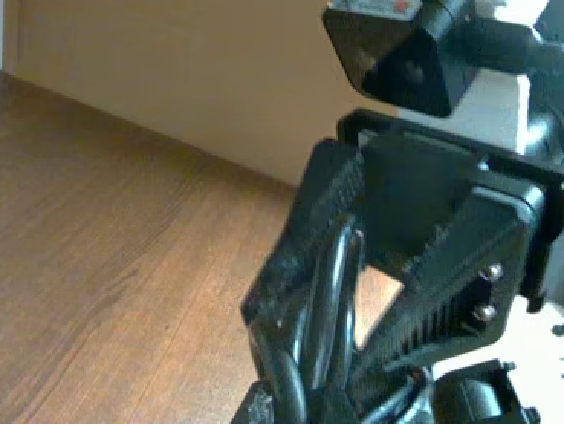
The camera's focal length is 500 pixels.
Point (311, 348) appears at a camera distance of 93 millimetres.
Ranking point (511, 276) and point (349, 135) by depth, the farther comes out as point (349, 135).
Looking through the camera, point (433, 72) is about 151 millimetres away.
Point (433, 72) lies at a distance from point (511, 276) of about 74 millimetres.
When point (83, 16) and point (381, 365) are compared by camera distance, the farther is point (83, 16).
